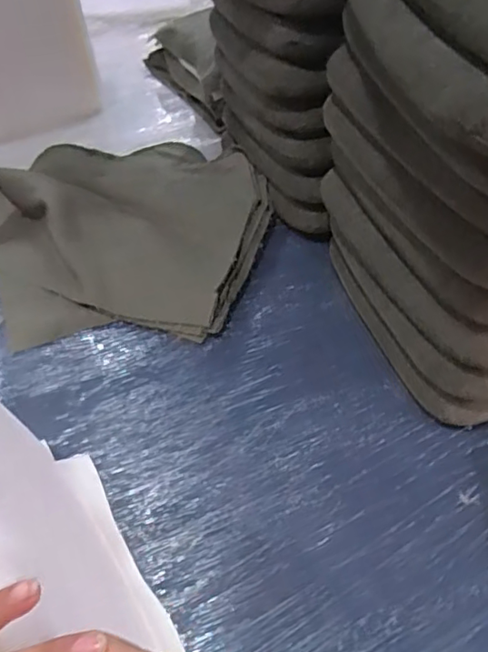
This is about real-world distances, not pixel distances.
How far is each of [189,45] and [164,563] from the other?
4.176 feet

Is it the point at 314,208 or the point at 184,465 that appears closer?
the point at 184,465

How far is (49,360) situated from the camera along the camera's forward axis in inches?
36.29

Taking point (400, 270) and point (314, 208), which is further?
point (314, 208)

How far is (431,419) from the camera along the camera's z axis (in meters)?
0.800

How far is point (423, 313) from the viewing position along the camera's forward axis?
0.732 metres

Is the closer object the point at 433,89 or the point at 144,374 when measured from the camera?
the point at 433,89

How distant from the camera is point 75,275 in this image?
1000 mm

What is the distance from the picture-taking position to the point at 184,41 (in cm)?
148.2

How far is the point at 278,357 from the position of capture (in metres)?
0.899

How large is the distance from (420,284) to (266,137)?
465mm

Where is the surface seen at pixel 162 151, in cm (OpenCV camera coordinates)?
(-18.6, -39.9, 131.4)

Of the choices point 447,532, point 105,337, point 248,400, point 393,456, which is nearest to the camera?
point 447,532

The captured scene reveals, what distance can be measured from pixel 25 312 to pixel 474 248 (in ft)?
2.416

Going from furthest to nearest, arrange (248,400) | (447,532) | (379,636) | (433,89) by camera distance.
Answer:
1. (248,400)
2. (447,532)
3. (379,636)
4. (433,89)

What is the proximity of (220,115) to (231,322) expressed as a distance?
605 millimetres

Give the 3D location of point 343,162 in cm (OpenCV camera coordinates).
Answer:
(15.1, -24.6, 84.6)

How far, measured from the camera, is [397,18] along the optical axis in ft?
1.784

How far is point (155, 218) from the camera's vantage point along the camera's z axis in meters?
1.066

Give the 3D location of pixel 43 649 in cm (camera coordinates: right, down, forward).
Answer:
(-9.2, 14.8, 25.7)

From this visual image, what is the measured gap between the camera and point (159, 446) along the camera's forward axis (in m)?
0.807

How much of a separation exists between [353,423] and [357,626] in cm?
27.5

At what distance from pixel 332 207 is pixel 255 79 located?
0.260 meters
